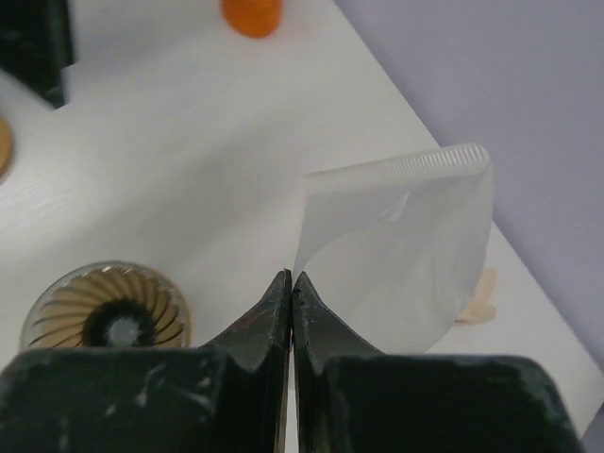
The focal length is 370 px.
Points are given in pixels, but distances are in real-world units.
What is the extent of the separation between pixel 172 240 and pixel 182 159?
0.341 ft

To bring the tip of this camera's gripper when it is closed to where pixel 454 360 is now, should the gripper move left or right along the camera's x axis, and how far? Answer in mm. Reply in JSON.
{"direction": "right", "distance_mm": 18}

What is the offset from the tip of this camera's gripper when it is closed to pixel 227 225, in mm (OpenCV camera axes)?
(-90, -26, 321)

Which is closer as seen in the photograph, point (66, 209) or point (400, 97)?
point (66, 209)

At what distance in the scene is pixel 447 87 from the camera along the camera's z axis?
21.02 inches

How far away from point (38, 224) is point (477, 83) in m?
0.569

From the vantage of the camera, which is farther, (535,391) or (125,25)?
(125,25)

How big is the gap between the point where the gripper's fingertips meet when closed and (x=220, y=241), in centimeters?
32.9

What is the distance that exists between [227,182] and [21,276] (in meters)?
0.248

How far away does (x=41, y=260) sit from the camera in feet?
1.301

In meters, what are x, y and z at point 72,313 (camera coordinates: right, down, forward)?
(-0.188, 0.069, 0.299)

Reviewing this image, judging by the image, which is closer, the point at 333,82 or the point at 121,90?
the point at 121,90

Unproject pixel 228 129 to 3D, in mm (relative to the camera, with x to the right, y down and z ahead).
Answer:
(-98, -134, 496)

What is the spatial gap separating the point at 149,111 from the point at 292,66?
0.712 ft

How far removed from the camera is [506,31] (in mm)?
432

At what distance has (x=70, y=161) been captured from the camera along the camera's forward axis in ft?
1.396

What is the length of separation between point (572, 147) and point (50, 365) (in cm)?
55.8

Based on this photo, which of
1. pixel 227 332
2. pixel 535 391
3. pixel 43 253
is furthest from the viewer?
pixel 43 253

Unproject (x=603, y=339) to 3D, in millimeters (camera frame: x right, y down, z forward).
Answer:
(476, 173, 577)

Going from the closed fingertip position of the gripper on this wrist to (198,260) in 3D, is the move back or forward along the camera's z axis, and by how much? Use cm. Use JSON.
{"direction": "forward", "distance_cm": 30.1}

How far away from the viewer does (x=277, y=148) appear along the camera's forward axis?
20.24 inches

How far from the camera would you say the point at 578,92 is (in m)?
0.411

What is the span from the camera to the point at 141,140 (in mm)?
456

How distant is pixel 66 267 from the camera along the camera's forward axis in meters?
0.403

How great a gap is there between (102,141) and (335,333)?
0.453m

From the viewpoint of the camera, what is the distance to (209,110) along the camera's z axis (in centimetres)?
49.2

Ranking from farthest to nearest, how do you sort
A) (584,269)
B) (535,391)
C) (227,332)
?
(584,269), (227,332), (535,391)
